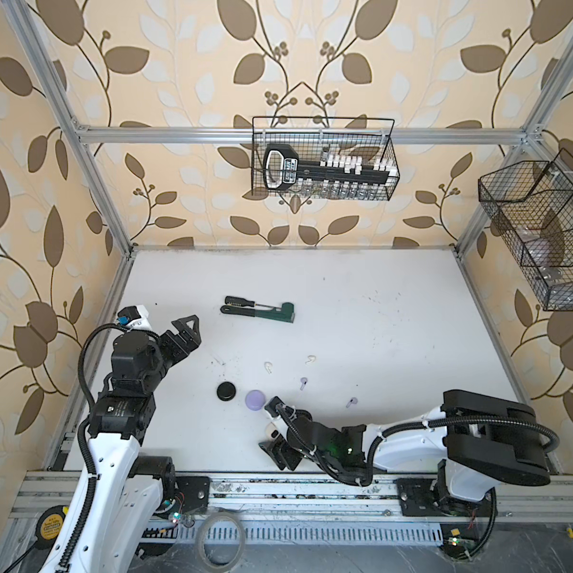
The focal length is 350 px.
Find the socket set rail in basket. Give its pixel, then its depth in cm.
(333, 174), 84.6 cm
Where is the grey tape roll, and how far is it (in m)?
(220, 516), 0.695 m
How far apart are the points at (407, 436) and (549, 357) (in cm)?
60.3
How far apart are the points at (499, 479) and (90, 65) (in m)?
1.116
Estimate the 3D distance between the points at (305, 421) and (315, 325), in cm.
32.7
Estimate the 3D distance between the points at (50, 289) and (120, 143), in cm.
43.4
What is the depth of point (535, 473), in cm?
42.4
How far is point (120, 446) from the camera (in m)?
0.500
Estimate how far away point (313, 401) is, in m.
0.905
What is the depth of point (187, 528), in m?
0.721
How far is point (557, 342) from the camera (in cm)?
85.7
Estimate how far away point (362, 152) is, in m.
0.956
